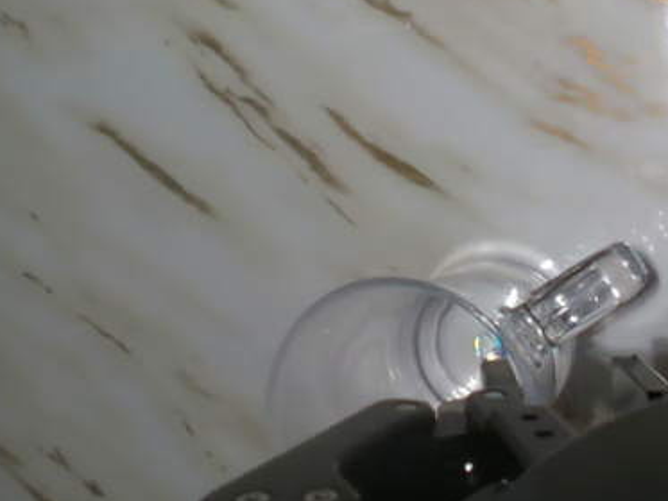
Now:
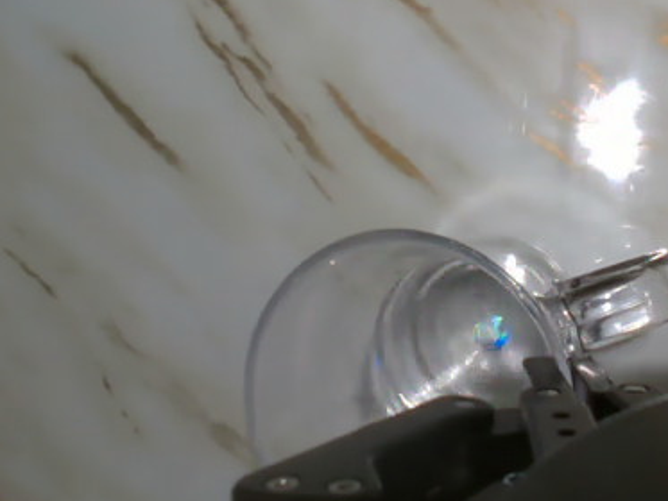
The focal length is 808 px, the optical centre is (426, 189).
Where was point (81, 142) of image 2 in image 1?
[122, 206]
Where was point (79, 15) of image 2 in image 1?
[96, 86]
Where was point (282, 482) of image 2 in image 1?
on the gripper
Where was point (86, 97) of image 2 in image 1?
[118, 163]
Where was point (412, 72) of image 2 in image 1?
[405, 81]
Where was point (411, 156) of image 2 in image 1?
[419, 167]
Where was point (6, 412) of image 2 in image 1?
[109, 463]
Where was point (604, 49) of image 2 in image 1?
[594, 18]
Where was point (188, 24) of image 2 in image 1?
[191, 75]
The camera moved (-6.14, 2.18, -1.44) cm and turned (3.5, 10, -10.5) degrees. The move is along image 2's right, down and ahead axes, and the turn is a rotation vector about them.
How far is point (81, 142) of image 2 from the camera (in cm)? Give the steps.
In image 1: (122, 206)
Lens distortion: small
With the camera's turn undone = (122, 206) rotated by (-3.5, -10, 10.5) degrees = (-54, 185)
Shift in x = -54 − 81 = -135 px
Pixels from centre = -54 − 426 = -480 px
Depth = (focal length × move right − pixels from centre × move ahead) ÷ shift = (808 × (-6.14) − (-480) × (-1.44)) ÷ (-135) = (-4961.12 − 691.2) ÷ (-135) = -5652.32 ÷ (-135) = 41.9 cm
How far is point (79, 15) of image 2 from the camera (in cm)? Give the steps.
In image 1: (96, 86)
Lens distortion: small
With the camera's turn undone = (96, 86) rotated by (-3.5, -10, 10.5) degrees = (-56, 52)
Shift in x = -56 − 79 = -135 px
Pixels from centre = -56 − 426 = -482 px
Depth = (focal length × move right − pixels from centre × move ahead) ÷ shift = (808 × (-6.14) − (-482) × (-1.44)) ÷ (-135) = (-4961.12 − 694.08) ÷ (-135) = -5655.2 ÷ (-135) = 41.9 cm
